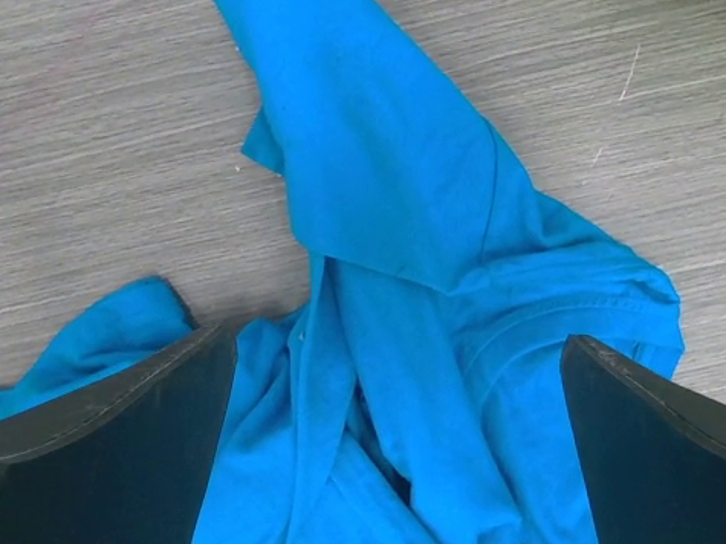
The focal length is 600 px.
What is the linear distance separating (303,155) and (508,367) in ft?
0.47

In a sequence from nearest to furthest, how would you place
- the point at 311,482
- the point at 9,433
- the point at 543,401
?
the point at 9,433, the point at 311,482, the point at 543,401

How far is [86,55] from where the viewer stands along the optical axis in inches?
11.76

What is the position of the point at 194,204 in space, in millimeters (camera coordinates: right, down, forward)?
(-83, -34, 302)

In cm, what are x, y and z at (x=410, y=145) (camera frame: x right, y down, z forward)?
(2.2, -5.7, 26.9)

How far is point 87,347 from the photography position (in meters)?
0.30

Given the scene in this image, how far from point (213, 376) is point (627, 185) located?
23.2 centimetres

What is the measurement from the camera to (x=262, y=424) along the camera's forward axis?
264 millimetres

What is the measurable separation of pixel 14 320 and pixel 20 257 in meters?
0.03

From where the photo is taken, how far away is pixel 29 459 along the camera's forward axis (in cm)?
7.3

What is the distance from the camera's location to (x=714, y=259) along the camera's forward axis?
287 millimetres

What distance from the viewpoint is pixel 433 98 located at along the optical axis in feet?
0.88

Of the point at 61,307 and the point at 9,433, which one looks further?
the point at 61,307

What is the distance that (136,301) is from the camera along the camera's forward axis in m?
0.30

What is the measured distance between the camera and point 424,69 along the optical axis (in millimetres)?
268

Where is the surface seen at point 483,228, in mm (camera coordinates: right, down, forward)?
(56, -20, 274)

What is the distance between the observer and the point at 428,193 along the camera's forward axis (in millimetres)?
270

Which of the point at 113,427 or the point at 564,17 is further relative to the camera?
the point at 564,17

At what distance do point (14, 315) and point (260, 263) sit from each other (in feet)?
0.42

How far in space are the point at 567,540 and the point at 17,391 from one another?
287 mm

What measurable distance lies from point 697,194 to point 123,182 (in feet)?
0.93

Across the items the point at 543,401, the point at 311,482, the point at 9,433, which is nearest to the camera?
the point at 9,433

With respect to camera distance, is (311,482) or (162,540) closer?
(162,540)
